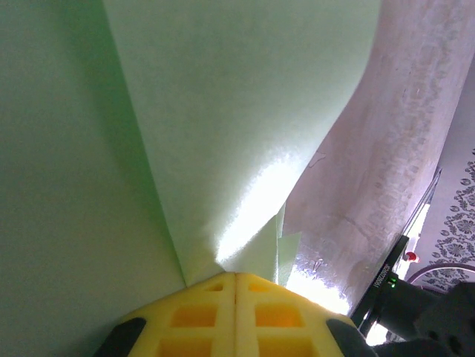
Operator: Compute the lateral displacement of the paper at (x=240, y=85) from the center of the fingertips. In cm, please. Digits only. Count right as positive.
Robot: 0.1
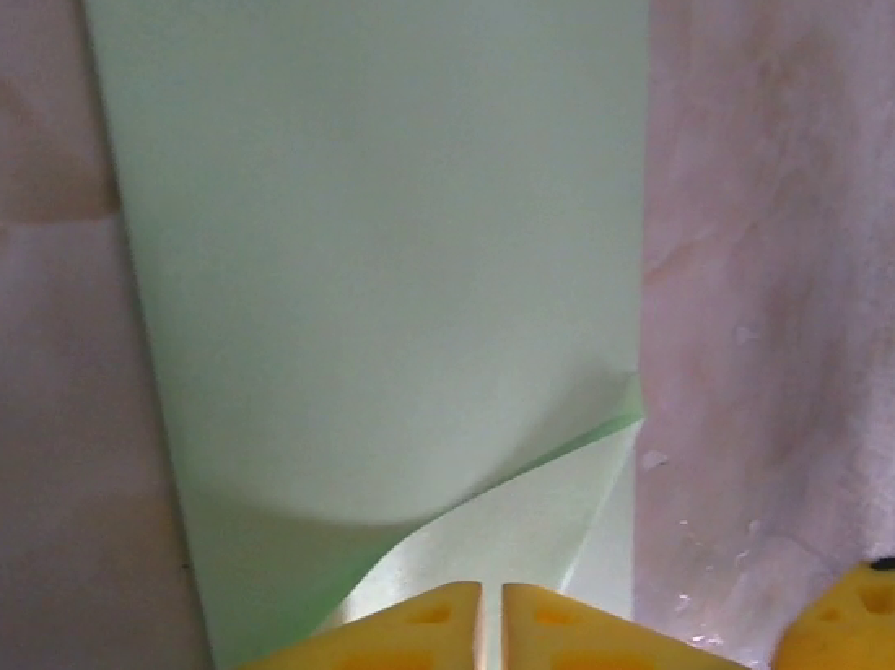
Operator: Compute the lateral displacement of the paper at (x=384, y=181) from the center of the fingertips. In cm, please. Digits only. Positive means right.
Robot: -1.5
